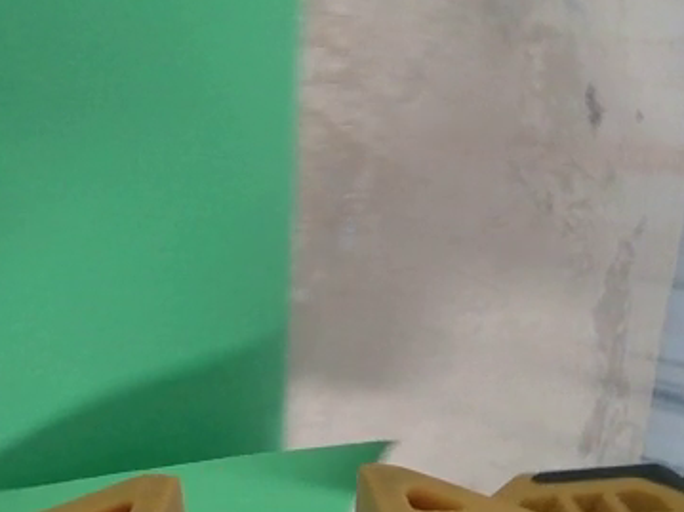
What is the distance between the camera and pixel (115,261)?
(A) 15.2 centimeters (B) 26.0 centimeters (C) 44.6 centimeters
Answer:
A
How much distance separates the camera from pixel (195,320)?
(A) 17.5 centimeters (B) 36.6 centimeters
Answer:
A
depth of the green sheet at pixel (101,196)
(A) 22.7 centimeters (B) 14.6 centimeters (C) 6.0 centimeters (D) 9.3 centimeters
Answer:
B
